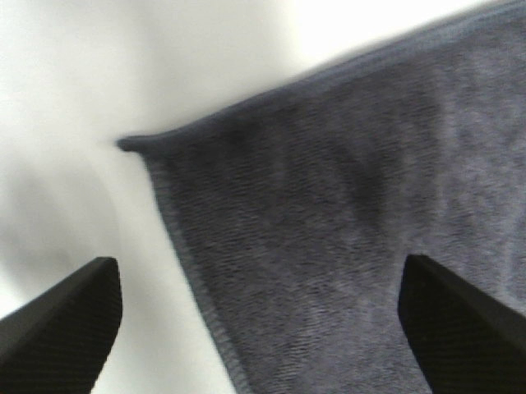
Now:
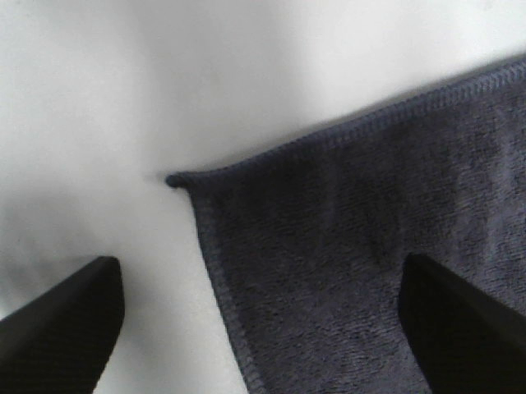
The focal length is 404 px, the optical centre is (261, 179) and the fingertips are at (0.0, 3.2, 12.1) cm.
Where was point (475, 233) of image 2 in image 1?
[424, 190]
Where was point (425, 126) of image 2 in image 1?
[367, 87]
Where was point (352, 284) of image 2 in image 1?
[308, 241]
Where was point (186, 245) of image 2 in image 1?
[145, 207]
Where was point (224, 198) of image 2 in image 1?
[177, 161]
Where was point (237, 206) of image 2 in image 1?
[190, 169]
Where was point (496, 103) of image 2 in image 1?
[435, 62]
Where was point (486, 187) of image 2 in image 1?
[431, 145]
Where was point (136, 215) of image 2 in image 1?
[92, 179]
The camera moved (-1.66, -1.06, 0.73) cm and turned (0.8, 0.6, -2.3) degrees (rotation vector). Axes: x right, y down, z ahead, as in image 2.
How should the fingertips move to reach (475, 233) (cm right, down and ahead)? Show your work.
In image 1: (424, 190)
Lens distortion: small
With the camera's turn undone = (424, 190) rotated by (-0.8, -0.6, 2.3) degrees = (419, 202)
Disparity in x = 419 - 475 = -56 px
Pixels from centre = 419 - 261 = 158 px
Depth = (focal length * move right - pixels from centre * move ahead) / disparity = (404 * (-1.66) - 158 * 0.73) / (-56) = (-670.64 - 115.34) / (-56) = -785.98 / (-56) = 14.0 cm
Right of the camera = (x - centre x) * depth / focal length = (475 - 261) * 14.0 / 404 = 7.4 cm
Down from the camera = (y - centre y) * depth / focal length = (233 - 179) * 14.0 / 404 = 1.9 cm
From the fingertips = (right, down, depth) - fingertips = (7.4, 1.9, 14.0) - (0.0, 3.2, 12.1) = (7.4, -1.3, 1.9) cm
Would closing now pinch that exact spot? no
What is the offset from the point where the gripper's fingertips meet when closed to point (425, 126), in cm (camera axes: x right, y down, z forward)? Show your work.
In image 1: (367, 87)
Lens distortion: small
With the camera's turn undone = (367, 87) rotated by (-0.8, -0.6, 2.3) degrees = (366, 97)
Disparity in x = 366 - 425 = -59 px
Pixels from centre = 366 - 261 = 105 px
Depth = (focal length * move right - pixels from centre * move ahead) / disparity = (404 * (-1.66) - 105 * 0.73) / (-59) = (-670.64 - 76.65) / (-59) = -747.29 / (-59) = 12.7 cm
Right of the camera = (x - centre x) * depth / focal length = (425 - 261) * 12.7 / 404 = 5.2 cm
Down from the camera = (y - centre y) * depth / focal length = (126 - 179) * 12.7 / 404 = -1.7 cm
From the fingertips = (right, down, depth) - fingertips = (5.2, -1.7, 12.7) - (0.0, 3.2, 12.1) = (5.2, -4.9, 0.6) cm
Would closing now pinch that exact spot? no
